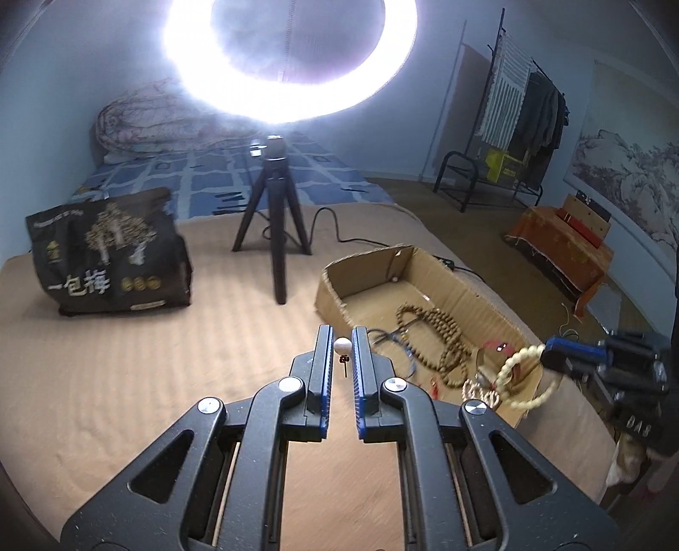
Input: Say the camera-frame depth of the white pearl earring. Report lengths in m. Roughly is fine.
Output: 0.14 m
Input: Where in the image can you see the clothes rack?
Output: (518, 123)
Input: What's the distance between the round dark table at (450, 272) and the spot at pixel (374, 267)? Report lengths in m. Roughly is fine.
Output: I'd need a view that shows the round dark table, and this one doesn't.
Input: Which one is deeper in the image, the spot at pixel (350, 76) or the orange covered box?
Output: The orange covered box
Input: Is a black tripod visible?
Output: Yes
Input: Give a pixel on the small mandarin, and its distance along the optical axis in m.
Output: This image doesn't seem to have a small mandarin in it.
